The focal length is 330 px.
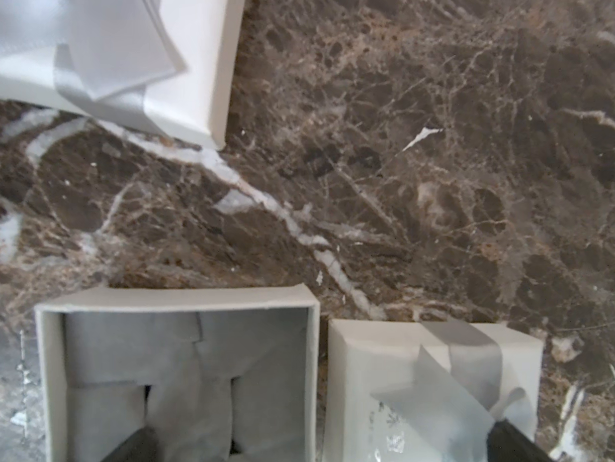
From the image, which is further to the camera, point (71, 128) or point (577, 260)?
point (577, 260)

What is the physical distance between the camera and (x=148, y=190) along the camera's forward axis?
0.121m

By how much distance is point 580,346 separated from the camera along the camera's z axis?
14.4cm

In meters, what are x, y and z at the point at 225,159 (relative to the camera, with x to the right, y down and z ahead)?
(-0.029, -0.024, 0.125)

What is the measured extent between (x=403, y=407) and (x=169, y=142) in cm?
11.6

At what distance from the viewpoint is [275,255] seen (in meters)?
0.127

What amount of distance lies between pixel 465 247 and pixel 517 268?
0.027 metres

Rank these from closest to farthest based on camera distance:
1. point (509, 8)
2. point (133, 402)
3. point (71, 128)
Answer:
point (133, 402) < point (71, 128) < point (509, 8)

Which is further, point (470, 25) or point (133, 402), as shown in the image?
point (470, 25)

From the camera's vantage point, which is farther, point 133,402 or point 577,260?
point 577,260

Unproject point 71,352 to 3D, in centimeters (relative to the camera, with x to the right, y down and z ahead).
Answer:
(-6.2, 3.0, 8.9)

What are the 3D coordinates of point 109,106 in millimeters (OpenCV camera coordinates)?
(-49, -28, 87)

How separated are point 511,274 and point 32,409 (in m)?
0.189

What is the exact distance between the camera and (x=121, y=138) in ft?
0.395

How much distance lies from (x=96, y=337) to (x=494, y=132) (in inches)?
6.20

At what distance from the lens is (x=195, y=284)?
0.404ft

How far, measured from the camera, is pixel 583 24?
14.5cm

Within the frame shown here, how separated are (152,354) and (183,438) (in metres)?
0.025

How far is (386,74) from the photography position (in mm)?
133

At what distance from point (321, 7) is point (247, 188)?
0.069 m

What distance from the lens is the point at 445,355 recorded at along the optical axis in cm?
10.7

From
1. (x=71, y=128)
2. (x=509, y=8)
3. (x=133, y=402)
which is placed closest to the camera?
(x=133, y=402)

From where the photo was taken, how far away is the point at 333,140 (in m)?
0.130
